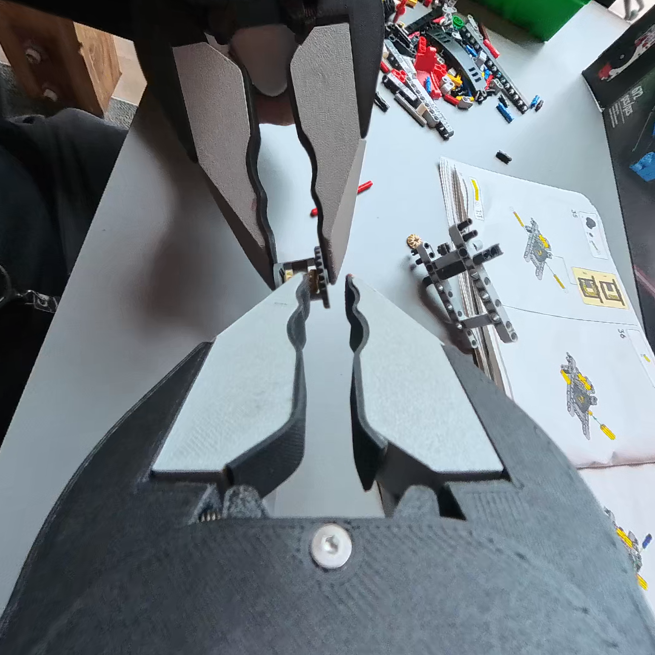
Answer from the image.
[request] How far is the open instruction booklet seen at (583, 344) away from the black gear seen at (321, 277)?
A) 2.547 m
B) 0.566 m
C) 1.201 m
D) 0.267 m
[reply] D
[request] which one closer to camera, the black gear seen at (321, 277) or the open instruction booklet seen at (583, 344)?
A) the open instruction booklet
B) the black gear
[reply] B
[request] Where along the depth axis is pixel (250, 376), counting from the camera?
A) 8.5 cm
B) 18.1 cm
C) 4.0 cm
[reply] A
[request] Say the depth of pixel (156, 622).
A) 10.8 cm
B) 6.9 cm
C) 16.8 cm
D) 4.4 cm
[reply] D
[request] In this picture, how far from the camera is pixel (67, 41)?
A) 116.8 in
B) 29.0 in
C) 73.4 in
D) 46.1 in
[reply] B
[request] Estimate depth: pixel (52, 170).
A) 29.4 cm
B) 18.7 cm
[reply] A
